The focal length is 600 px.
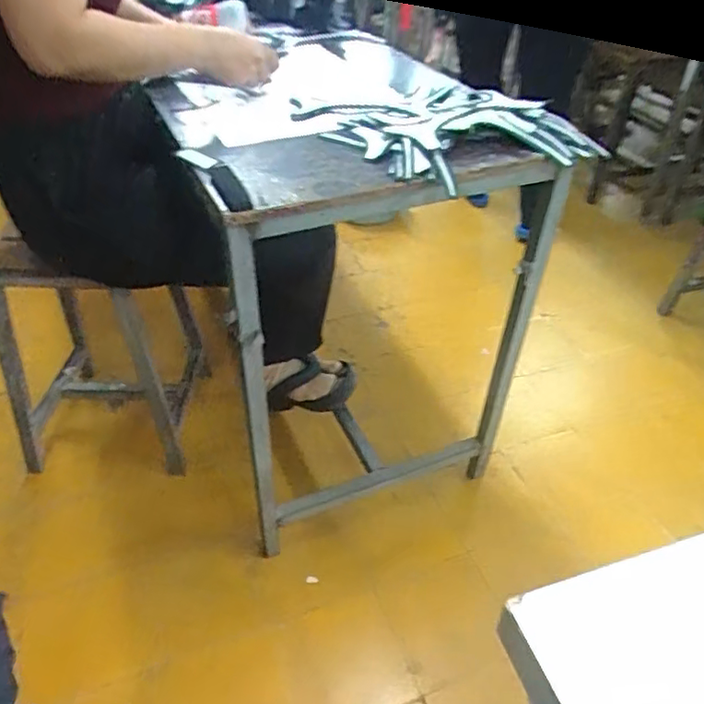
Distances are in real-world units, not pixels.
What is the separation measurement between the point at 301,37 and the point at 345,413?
67.6 cm

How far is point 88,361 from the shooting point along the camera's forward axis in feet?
4.83

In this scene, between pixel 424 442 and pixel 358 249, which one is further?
pixel 358 249

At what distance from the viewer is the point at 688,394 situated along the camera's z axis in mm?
1330

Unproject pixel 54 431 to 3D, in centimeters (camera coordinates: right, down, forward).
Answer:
(-65.9, 17.7, 132.7)

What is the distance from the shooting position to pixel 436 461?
115.1 centimetres

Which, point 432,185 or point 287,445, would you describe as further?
point 287,445

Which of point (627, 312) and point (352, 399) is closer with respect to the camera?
point (352, 399)

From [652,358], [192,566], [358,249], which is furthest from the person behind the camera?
[358,249]

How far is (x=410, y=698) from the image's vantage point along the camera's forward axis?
3.071 feet

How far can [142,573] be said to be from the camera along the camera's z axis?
1119mm

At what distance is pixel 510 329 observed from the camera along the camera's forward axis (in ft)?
3.32

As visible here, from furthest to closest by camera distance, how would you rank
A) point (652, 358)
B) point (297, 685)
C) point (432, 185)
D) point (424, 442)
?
1. point (652, 358)
2. point (424, 442)
3. point (297, 685)
4. point (432, 185)

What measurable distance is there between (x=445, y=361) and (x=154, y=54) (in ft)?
2.89

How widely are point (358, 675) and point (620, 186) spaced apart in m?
1.65

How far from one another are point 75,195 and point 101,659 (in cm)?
78.1

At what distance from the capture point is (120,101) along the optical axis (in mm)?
896

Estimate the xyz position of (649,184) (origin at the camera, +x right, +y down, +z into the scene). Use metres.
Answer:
(0.908, -0.511, 1.827)

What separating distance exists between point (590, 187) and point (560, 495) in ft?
3.91

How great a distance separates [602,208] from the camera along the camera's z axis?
6.291ft

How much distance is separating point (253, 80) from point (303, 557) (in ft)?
2.66

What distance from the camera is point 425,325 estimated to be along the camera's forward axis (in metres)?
1.56

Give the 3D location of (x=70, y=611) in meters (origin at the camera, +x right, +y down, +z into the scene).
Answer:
(-0.511, 0.470, 1.085)
